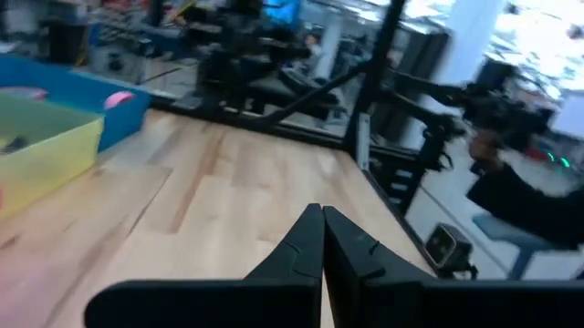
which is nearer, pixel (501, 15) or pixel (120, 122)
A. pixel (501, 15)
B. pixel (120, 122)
B. pixel (120, 122)
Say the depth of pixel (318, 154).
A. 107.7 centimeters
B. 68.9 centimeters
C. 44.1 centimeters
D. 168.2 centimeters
B. 68.9 centimeters
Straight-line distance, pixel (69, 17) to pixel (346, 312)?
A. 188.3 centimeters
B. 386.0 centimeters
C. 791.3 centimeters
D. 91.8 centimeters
B. 386.0 centimeters
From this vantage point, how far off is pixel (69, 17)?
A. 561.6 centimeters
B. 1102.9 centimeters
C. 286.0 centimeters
C. 286.0 centimeters
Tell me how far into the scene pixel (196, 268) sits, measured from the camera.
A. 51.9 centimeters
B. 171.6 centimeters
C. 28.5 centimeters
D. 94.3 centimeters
C. 28.5 centimeters
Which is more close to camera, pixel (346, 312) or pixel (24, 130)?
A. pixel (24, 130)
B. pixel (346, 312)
B. pixel (346, 312)
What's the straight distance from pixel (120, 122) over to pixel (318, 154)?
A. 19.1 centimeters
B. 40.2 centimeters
B. 40.2 centimeters
